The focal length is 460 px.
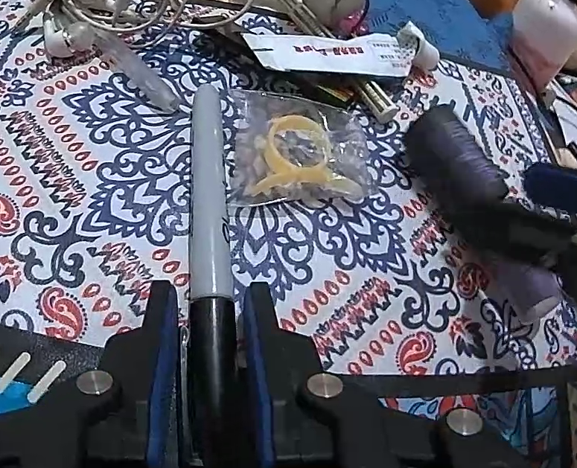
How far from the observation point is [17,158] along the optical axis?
0.437 ft

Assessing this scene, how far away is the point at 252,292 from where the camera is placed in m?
0.116

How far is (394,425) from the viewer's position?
7.7cm

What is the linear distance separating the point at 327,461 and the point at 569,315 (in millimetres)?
149

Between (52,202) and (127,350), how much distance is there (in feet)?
0.218

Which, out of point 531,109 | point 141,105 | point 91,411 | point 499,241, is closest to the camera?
point 91,411

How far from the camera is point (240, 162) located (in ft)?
0.502

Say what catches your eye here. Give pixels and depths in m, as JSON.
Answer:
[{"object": "marker", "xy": [210, 180], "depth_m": 0.141}, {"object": "patterned bedspread", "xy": [78, 165], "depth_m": 0.139}]

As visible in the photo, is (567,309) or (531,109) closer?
(567,309)

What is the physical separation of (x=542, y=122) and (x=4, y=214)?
263 millimetres

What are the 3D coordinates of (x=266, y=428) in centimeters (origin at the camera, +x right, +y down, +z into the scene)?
(-0.3, 3.4, 7.6)

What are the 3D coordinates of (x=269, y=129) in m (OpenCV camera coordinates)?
(-0.006, -0.037, 0.160)

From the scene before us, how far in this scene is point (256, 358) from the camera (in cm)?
9.3

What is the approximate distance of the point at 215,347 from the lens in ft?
0.372

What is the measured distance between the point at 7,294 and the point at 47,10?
13.0cm

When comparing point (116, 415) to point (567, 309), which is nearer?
point (116, 415)

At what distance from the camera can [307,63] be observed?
169mm

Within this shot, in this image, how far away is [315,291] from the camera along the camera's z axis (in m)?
0.141
